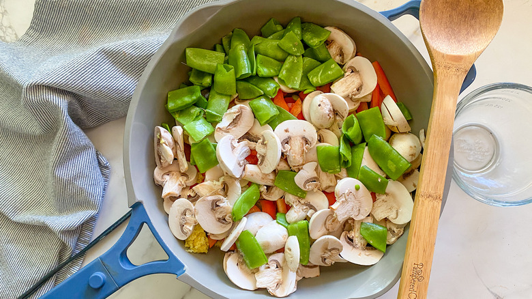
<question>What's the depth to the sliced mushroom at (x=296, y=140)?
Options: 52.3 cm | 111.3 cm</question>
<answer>52.3 cm</answer>
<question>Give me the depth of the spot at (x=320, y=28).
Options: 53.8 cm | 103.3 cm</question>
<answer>53.8 cm</answer>
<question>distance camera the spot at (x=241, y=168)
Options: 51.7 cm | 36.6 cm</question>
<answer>51.7 cm</answer>
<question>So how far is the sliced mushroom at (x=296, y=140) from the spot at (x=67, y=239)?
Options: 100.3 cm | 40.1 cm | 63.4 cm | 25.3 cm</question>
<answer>25.3 cm</answer>
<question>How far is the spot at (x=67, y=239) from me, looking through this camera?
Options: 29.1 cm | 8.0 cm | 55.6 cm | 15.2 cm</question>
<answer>55.6 cm</answer>
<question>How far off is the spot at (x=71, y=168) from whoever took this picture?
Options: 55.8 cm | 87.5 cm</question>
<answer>55.8 cm</answer>
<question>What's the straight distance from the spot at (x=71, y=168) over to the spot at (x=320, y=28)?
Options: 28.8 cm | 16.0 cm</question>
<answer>28.8 cm</answer>
